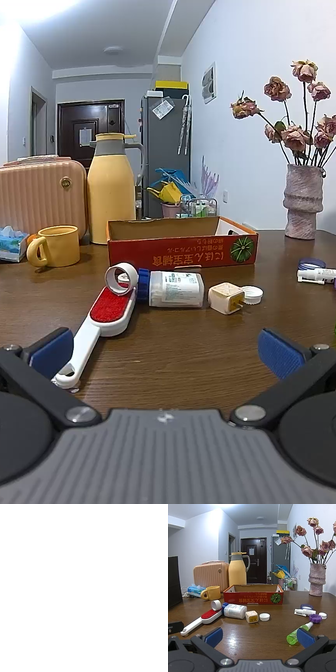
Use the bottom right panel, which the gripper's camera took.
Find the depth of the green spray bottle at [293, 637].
Approx. 28.1 cm.
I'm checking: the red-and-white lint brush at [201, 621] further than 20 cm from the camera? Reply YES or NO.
YES.
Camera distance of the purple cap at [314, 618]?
Approx. 38.8 cm.
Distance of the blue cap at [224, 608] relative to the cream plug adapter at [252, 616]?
Approx. 12.9 cm.
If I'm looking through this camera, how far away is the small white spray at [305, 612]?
Approx. 44.9 cm.
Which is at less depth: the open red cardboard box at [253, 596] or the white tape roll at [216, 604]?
The white tape roll.
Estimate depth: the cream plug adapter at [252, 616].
Approx. 41.7 cm.
